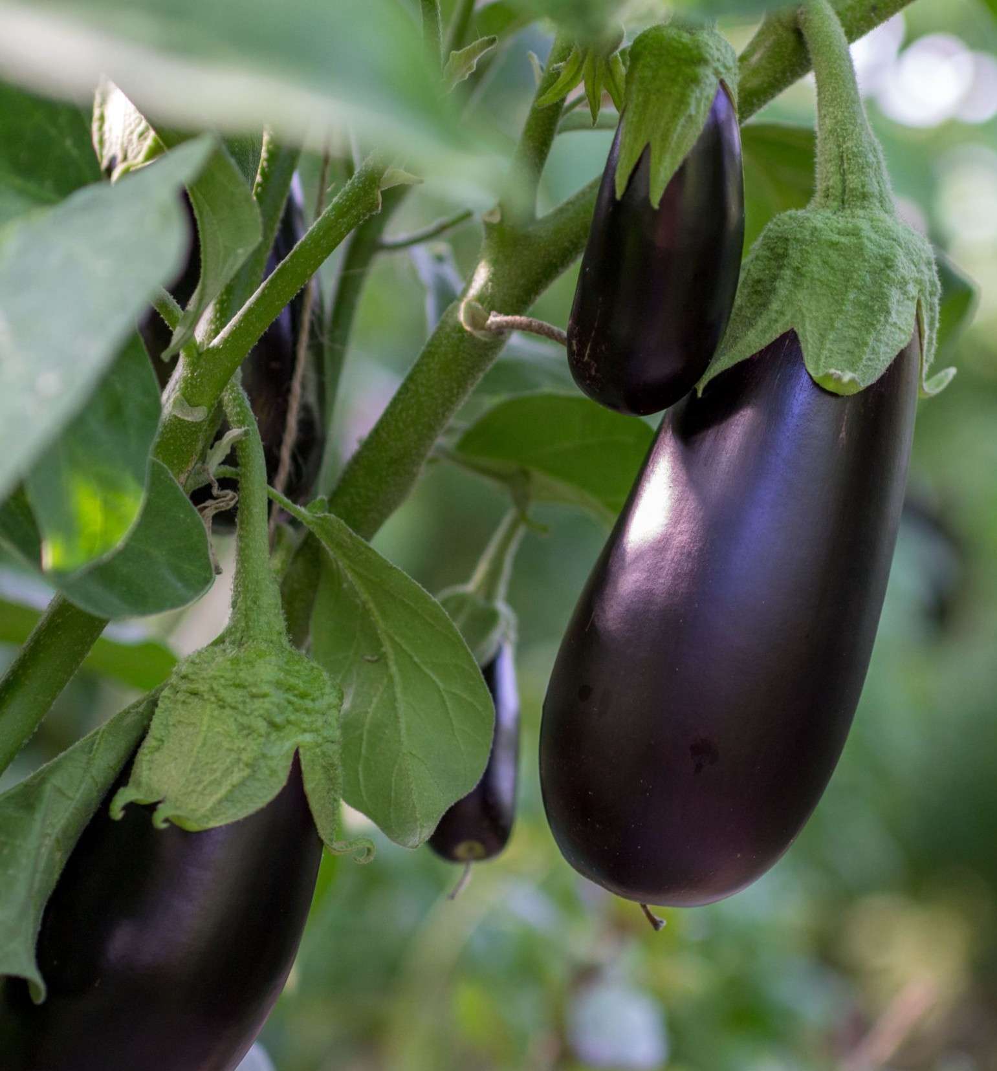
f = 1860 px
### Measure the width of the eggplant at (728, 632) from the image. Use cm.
7.6 centimetres.

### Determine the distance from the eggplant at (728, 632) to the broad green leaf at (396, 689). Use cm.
10.8 centimetres.

